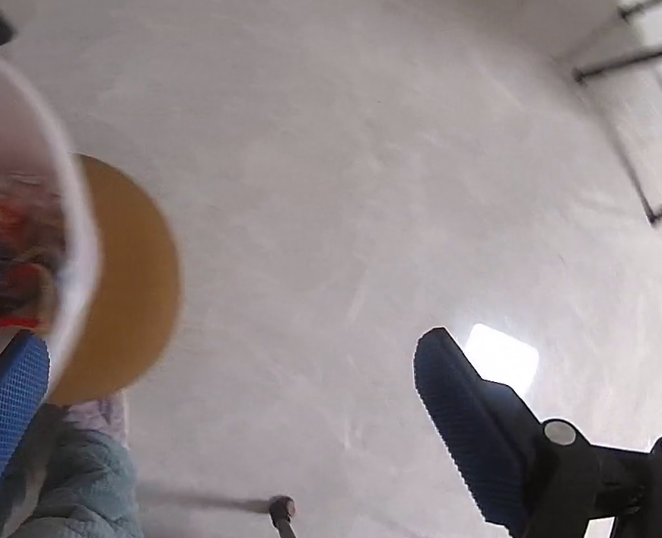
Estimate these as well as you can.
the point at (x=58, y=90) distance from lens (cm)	65.9
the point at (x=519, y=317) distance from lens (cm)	94.5
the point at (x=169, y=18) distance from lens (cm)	71.4
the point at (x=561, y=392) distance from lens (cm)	99.8
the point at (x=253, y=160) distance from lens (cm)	76.7
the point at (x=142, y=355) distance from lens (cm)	45.6
